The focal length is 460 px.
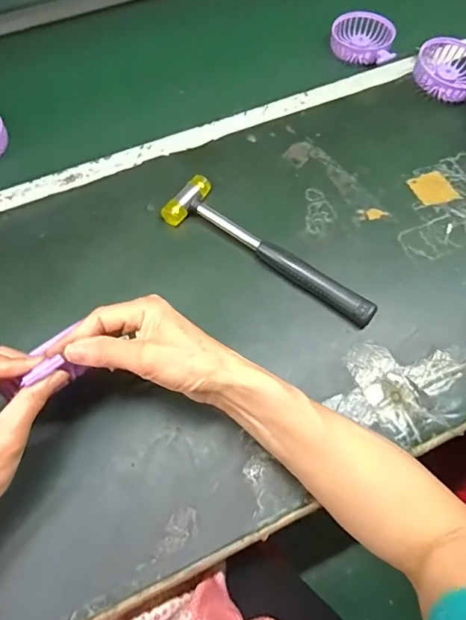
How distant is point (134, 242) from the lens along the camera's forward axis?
1.625ft

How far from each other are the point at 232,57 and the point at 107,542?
66.3cm

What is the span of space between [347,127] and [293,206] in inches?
5.72

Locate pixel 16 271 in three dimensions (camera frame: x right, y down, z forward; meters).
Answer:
(-0.229, -0.043, 0.477)

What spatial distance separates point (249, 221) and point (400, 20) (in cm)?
48.7

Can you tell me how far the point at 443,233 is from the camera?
1.651 feet

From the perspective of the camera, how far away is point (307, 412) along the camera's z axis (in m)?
0.351

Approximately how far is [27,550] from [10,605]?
0.035 metres

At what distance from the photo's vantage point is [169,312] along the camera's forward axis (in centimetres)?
34.7

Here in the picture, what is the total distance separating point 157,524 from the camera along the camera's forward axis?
0.388 m

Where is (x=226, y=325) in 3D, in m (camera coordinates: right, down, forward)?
(-0.007, 0.012, 0.444)

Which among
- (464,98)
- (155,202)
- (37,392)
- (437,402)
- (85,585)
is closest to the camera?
(37,392)

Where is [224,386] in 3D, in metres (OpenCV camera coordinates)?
(-0.007, 0.053, 0.339)

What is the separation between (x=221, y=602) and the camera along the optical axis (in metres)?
0.430

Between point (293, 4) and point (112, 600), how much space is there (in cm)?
82.9

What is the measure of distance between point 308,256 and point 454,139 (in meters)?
0.256

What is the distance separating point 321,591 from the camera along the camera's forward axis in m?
0.984

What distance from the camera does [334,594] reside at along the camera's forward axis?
38.25 inches

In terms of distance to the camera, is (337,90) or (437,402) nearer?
(437,402)

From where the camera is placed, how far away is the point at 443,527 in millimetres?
340

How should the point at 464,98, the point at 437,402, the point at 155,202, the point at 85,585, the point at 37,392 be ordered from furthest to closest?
the point at 464,98 → the point at 155,202 → the point at 437,402 → the point at 85,585 → the point at 37,392

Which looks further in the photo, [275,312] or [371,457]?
[275,312]

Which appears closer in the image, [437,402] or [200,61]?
[437,402]
